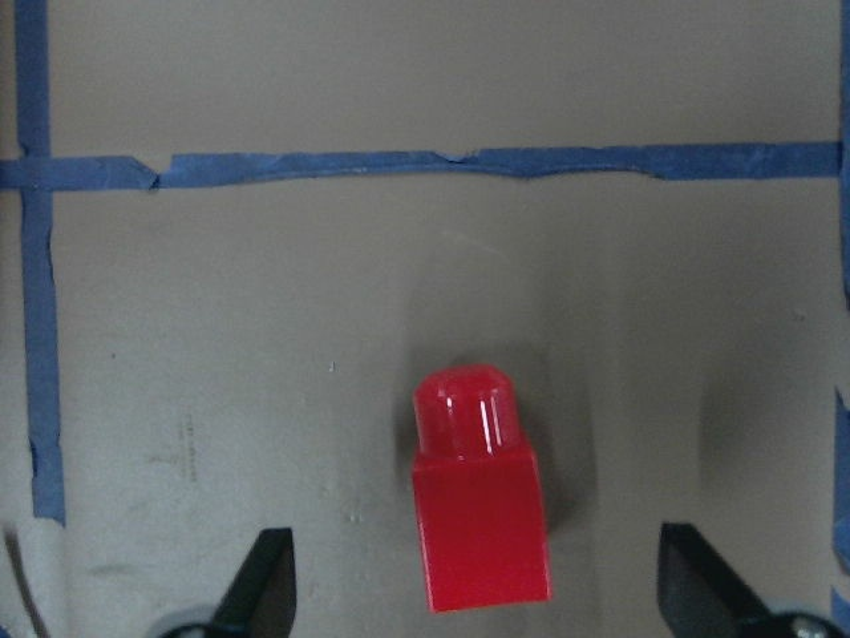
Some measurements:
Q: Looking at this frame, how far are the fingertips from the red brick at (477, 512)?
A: It's 1.3cm.
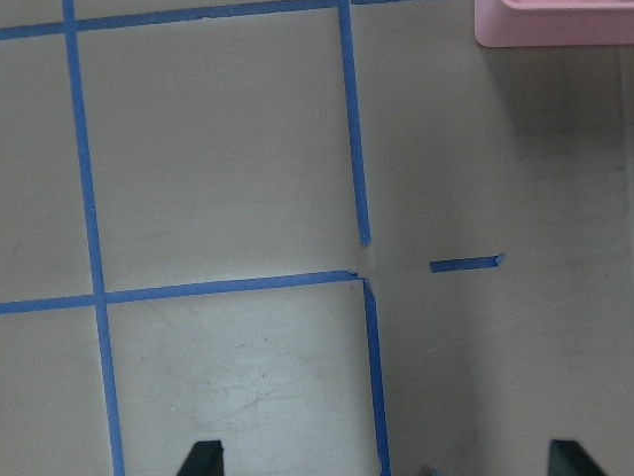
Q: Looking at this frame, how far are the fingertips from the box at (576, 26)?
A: It's 38.5cm.
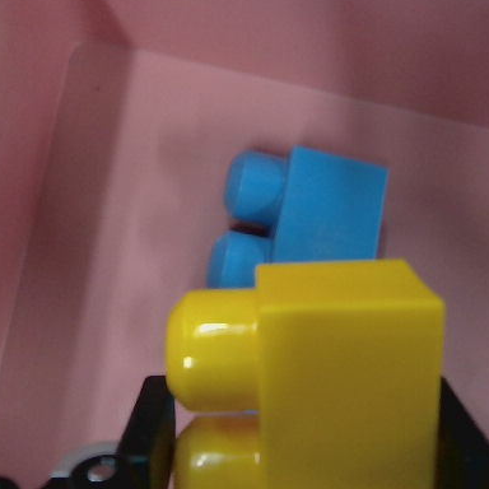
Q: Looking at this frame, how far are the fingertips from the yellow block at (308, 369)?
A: It's 4.2cm.
